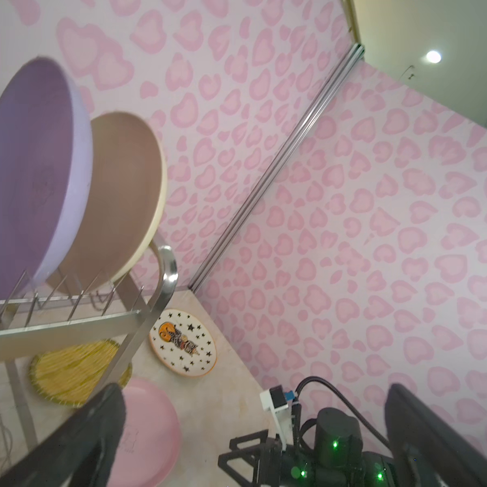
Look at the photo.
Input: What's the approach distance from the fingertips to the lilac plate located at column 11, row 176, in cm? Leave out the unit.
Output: 20.3
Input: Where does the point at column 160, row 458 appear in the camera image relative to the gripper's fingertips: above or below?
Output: below
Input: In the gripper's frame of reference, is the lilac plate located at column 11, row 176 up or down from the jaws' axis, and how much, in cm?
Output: up by 2.2
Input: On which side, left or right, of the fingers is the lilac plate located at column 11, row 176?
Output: left
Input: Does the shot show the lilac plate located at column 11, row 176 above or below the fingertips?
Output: above
